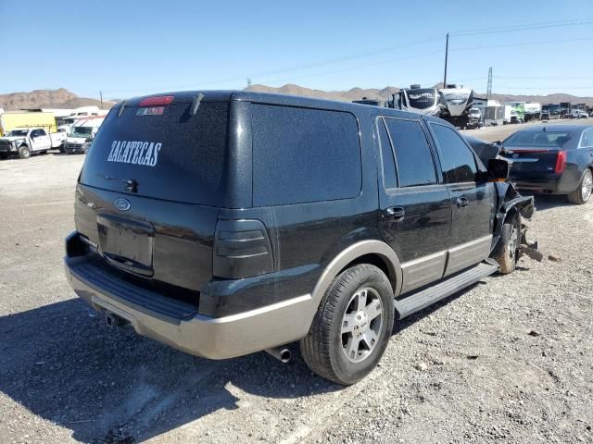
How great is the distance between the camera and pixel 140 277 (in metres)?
2.92

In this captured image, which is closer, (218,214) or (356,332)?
(218,214)

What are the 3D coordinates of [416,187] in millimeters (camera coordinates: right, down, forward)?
(960, -278, 3699)

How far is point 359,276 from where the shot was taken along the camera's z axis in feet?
10.1

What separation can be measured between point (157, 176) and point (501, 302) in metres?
3.77

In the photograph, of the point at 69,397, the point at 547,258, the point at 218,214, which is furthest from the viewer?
the point at 547,258

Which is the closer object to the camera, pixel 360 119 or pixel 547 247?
pixel 360 119

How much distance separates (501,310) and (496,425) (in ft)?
6.54

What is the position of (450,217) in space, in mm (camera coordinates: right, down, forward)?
(1352, -37, 4051)

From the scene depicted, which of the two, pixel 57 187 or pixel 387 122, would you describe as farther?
pixel 57 187

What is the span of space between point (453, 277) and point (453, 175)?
976 millimetres

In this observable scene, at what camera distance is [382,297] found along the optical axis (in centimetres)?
335

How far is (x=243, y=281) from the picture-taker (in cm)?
246

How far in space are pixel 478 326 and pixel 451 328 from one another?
28 cm

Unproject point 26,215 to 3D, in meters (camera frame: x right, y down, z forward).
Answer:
(-5.72, -0.15, 9.80)

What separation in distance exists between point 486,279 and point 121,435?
14.3 ft

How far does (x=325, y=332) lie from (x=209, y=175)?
4.01 ft

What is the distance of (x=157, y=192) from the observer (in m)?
2.74

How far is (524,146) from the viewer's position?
9.80m

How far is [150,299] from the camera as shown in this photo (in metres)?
2.78

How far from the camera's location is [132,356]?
11.9 ft

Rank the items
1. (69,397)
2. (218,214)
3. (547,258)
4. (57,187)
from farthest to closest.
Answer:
(57,187) → (547,258) → (69,397) → (218,214)

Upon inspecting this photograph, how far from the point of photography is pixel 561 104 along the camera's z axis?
68.4m
